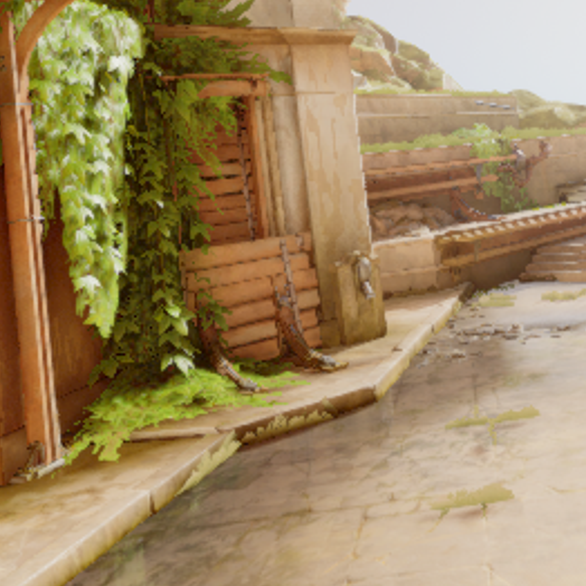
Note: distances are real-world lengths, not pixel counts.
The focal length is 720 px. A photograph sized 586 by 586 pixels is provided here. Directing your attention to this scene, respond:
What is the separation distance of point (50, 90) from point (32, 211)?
123cm

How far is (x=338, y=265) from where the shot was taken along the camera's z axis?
33.7 feet

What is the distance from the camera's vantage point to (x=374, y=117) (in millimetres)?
17550

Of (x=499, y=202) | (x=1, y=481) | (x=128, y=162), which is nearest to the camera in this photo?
(x=1, y=481)

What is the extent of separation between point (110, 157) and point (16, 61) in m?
1.53

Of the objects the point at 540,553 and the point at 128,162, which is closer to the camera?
the point at 540,553

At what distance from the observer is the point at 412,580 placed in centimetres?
458

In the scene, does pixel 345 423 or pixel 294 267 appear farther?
pixel 294 267

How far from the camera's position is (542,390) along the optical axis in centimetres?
742

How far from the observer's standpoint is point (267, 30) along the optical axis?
386 inches

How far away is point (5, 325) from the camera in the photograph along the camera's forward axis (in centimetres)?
744

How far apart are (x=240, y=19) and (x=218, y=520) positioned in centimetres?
673

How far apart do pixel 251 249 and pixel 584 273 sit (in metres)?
7.04

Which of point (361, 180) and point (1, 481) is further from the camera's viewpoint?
point (361, 180)

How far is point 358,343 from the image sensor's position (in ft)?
34.3

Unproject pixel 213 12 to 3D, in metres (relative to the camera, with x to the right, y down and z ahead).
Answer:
(-1.11, -3.89, 9.77)

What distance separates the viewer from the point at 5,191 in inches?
292

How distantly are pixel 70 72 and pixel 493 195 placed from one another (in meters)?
12.8

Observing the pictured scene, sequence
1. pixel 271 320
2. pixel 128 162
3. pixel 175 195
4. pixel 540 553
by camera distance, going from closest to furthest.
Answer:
pixel 540 553
pixel 128 162
pixel 175 195
pixel 271 320

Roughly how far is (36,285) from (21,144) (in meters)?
1.32

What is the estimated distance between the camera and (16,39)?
715cm

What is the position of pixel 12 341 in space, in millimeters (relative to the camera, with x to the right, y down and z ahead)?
(-2445, 313, 7520)

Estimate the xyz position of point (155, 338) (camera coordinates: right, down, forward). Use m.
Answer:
(-1.48, 0.41, 9.15)
